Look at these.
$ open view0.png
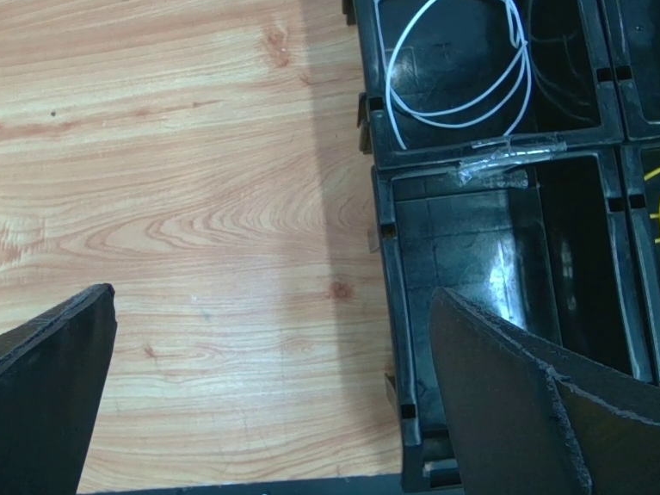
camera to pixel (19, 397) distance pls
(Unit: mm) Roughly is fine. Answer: Approximately 89 millimetres
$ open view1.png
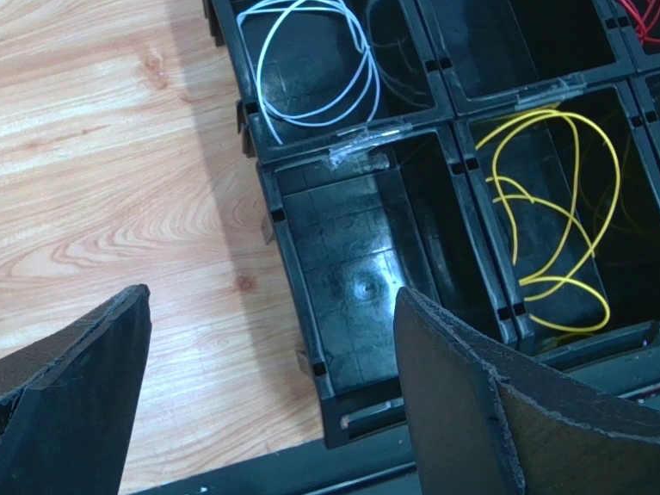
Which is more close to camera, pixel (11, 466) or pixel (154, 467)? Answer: Pixel (11, 466)
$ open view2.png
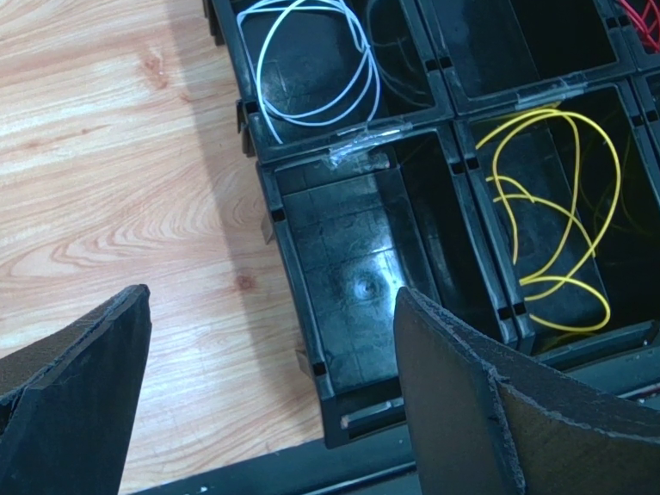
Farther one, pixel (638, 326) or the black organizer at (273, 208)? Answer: Pixel (638, 326)
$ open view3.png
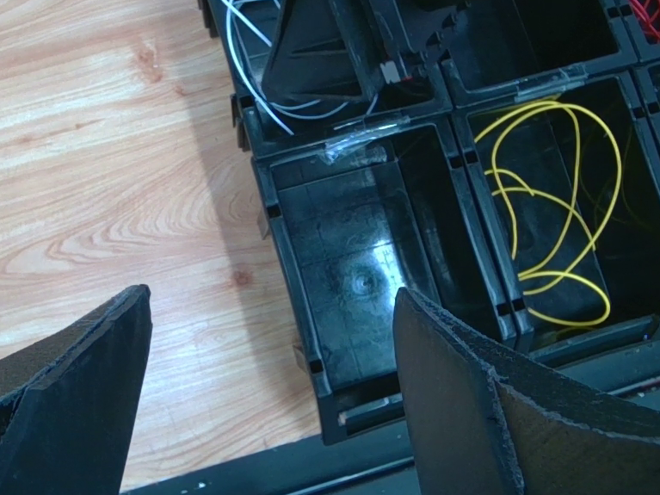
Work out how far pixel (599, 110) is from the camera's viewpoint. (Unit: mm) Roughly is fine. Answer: Approximately 373 millimetres
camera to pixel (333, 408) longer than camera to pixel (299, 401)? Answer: No
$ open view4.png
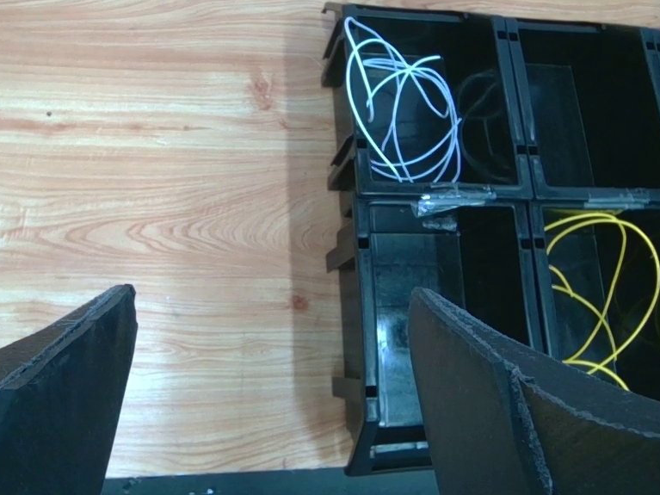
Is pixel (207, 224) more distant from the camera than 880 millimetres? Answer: No
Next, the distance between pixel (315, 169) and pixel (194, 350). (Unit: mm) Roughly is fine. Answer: Approximately 166 millimetres
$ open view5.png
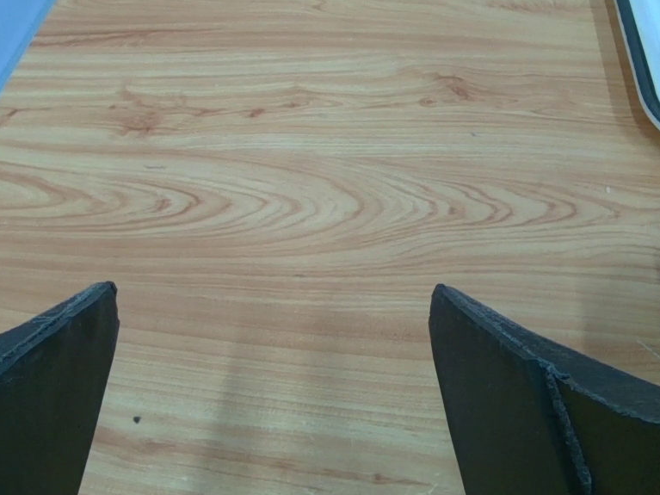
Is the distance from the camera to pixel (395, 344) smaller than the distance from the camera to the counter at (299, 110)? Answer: Yes
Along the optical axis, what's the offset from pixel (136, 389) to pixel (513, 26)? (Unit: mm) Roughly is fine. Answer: Approximately 105 millimetres
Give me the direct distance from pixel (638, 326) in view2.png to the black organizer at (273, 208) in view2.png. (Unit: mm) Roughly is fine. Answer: Approximately 249 millimetres
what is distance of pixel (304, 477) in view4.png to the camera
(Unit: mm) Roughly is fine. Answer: Approximately 398 millimetres
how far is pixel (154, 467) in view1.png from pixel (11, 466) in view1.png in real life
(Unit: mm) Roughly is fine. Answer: Approximately 330 millimetres
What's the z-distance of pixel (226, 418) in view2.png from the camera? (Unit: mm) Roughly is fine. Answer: Approximately 376 millimetres
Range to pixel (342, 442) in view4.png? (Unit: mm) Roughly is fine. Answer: Approximately 401 millimetres
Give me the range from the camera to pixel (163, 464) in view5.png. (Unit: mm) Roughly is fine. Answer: Approximately 222 millimetres
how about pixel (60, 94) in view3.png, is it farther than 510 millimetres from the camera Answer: No
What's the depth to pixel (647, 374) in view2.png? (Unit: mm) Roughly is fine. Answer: Approximately 430 millimetres
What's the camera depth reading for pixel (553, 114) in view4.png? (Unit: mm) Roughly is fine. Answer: Approximately 497 millimetres
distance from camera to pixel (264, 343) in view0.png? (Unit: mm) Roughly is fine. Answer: Approximately 360 millimetres
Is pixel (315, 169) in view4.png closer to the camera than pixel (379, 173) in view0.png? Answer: No
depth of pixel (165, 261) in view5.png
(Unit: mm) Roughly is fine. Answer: Approximately 272 millimetres
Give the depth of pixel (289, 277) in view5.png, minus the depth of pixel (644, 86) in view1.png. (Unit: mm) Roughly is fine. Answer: -99 millimetres
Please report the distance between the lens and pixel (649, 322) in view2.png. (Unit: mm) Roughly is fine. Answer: Approximately 380 millimetres
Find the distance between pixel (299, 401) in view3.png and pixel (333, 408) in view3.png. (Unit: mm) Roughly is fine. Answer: Approximately 64 millimetres
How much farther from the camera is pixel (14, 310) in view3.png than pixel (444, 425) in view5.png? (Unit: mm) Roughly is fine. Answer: 132 millimetres
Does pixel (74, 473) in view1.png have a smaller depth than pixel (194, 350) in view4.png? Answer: Yes
